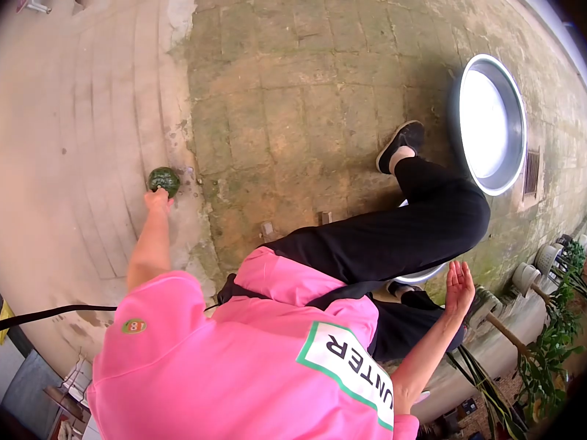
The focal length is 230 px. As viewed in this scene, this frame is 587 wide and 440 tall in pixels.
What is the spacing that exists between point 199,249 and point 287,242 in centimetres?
47.8

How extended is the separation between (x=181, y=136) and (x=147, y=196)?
0.250 m

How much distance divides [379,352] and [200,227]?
2.161 feet

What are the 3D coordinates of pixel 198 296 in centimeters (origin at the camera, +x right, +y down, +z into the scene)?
(-10.8, 9.0, 23.4)

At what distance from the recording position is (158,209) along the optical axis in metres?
0.437

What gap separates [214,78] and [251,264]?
0.554 metres

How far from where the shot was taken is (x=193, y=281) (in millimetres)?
248

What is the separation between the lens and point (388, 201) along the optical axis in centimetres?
74.7

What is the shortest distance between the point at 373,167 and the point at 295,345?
639 mm

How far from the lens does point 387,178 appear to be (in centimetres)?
71.3

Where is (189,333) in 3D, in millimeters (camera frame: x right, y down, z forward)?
(-92, 105, 170)

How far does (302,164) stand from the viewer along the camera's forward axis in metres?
0.679

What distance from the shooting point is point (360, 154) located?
2.227 feet

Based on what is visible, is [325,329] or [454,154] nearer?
[325,329]

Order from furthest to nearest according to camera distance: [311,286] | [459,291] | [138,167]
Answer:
[138,167] > [459,291] > [311,286]

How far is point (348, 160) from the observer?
0.685 m

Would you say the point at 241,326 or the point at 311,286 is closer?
the point at 241,326

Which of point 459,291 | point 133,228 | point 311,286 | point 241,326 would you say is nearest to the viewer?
point 241,326

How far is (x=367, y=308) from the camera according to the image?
1.189 feet

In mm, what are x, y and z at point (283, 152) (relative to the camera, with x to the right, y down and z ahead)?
(-29, -204, 661)

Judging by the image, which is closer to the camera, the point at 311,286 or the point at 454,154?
the point at 311,286

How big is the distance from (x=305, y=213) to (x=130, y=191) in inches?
23.81

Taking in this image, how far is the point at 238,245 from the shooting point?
0.757 m
